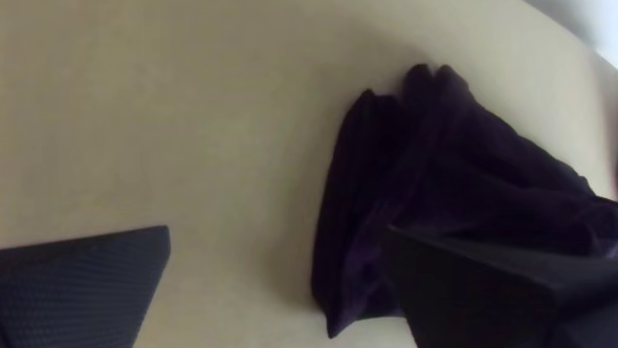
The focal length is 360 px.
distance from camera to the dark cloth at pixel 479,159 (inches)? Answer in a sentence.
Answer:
From the viewpoint of this photo, the dark cloth at pixel 479,159 is 11.8 inches away.
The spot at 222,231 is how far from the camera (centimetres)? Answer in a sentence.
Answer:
The spot at 222,231 is at a depth of 25.5 centimetres.
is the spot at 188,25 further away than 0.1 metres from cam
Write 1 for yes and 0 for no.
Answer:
1
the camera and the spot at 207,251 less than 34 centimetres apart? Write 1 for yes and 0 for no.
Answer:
1
